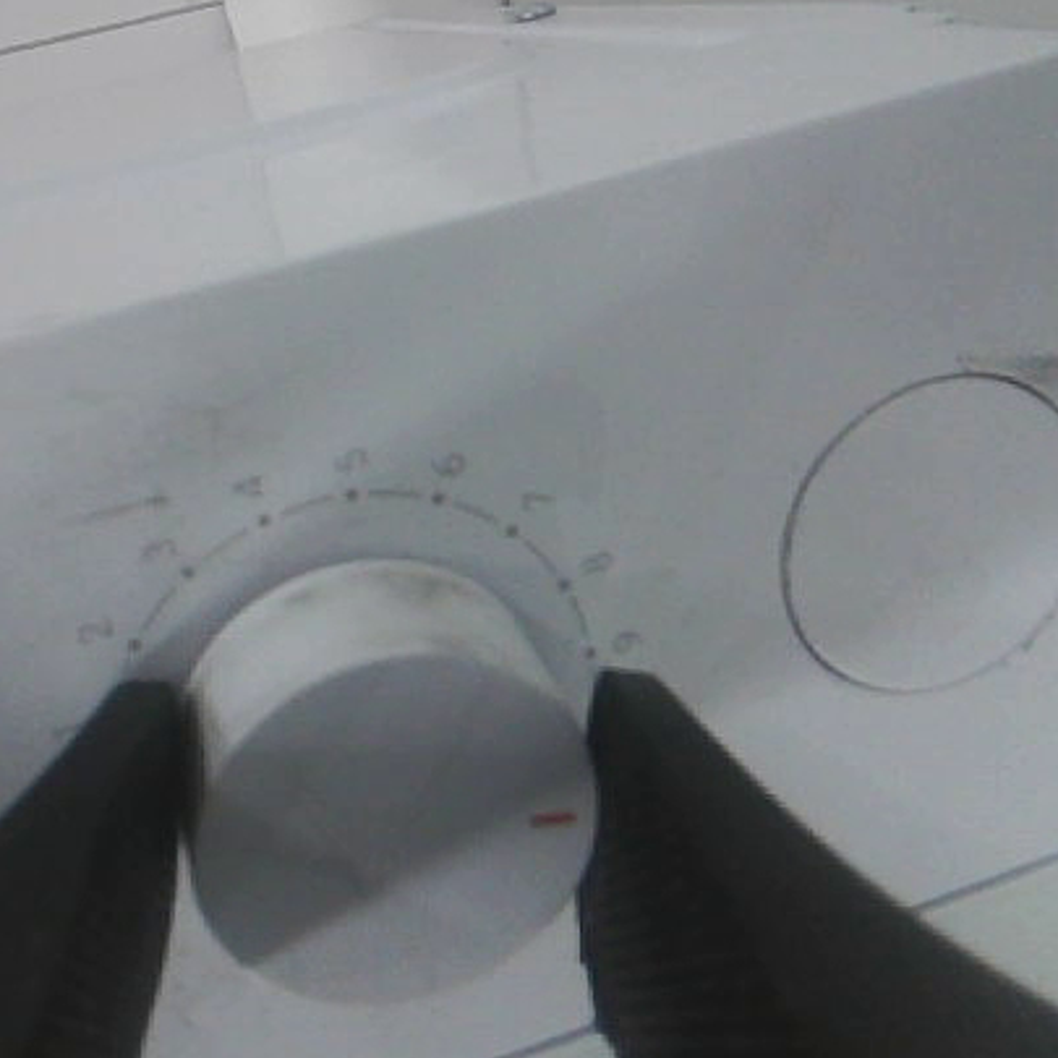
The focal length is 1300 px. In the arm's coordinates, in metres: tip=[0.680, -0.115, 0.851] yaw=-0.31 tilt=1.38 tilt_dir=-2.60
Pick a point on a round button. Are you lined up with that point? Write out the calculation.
Round button: at (936, 534)
Spot straight below the gripper: (370, 781)
Offset right in the image ≈ -0.008 m (as if seen from straight overhead; perspective puts the point's pixel right of the landing spot)
Offset up in the image ≈ -0.005 m (as if seen from straight overhead; perspective puts the point's pixel above the landing spot)
Image right, in the arm's axes = (cos(yaw), sin(yaw)) = (cos(-0.31), sin(-0.31)) = (0.952, -0.305)
Image up, in the arm's axes = (-sin(yaw), cos(yaw)) = (0.305, 0.952)
Move = offset right * image right + offset up * image up = -0.008 * (0.952, -0.305) + (-0.005) * (0.305, 0.952) = (-0.009, -0.002) m
Goal = tip + move = (0.680, -0.115) + (-0.009, -0.002) = (0.671, -0.117) m
Distance to move = sqrt((-0.009)^2 + (-0.002)^2) = 0.009 m
Lined up (within 0.02 m)? 0.009 < 0.02, so yes
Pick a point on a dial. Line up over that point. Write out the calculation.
Dial: at (374, 782)
Spot straight below the gripper: (370, 781)
Offset right in the image ≈ 0.002 m
Offset up in the image ≈ 0.013 m
Image right, in the arm's axes = (cos(yaw), sin(yaw)) = (cos(-0.31), sin(-0.31)) = (0.952, -0.305)
Image up, in the arm's axes = (-sin(yaw), cos(yaw)) = (0.305, 0.952)
Move = offset right * image right + offset up * image up = 0.002 * (0.952, -0.305) + 0.013 * (0.305, 0.952) = (0.006, 0.012) m
Goal = tip + move = (0.680, -0.115) + (0.006, 0.012) = (0.686, -0.103) m
Distance to move = sqrt(0.006^2 + 0.012^2) = 0.013 m
Lined up before the move (within 0.02 m)? 0.013 < 0.02, so yes
